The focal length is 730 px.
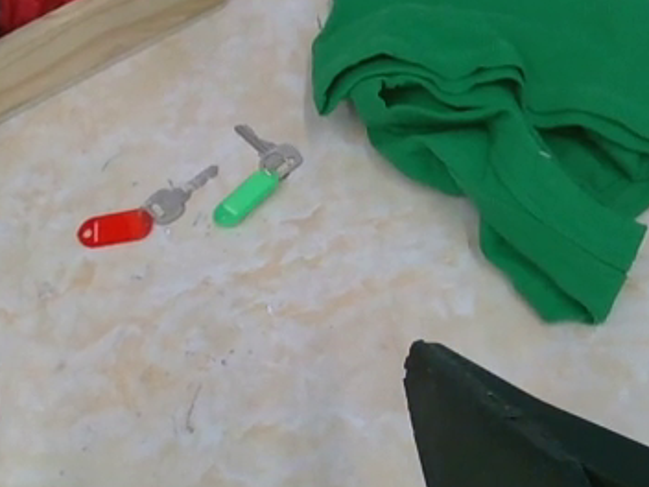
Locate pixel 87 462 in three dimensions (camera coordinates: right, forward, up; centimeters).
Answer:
(-12.6, 37.0, -11.7)

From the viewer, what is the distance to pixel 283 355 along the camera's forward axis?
394 millimetres

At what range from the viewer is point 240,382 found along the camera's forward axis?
38.8 cm

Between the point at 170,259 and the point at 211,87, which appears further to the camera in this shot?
the point at 211,87

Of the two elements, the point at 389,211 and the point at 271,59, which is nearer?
the point at 389,211

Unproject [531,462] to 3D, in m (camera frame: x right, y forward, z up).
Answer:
(0.027, 0.098, -0.029)

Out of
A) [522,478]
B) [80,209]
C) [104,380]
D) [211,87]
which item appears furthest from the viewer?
[211,87]

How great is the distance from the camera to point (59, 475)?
368mm

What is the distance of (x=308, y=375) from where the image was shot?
0.387 m

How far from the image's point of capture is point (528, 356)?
0.386 metres

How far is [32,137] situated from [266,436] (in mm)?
270

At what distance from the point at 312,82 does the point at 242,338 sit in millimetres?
187

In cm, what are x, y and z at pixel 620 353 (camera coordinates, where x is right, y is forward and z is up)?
(14.7, 38.4, -5.5)

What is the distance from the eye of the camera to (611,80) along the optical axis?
418mm

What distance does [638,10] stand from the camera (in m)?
0.450

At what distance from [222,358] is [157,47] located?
247 mm

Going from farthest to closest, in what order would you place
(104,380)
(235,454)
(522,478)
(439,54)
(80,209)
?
(80,209) → (439,54) → (104,380) → (235,454) → (522,478)

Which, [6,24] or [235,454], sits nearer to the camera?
[235,454]

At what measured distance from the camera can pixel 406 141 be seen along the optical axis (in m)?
0.415

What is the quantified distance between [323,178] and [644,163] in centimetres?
17.6

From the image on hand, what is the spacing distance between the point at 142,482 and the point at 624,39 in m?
0.362

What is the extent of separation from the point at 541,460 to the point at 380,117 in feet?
1.094

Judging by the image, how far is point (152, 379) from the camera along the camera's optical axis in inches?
15.41
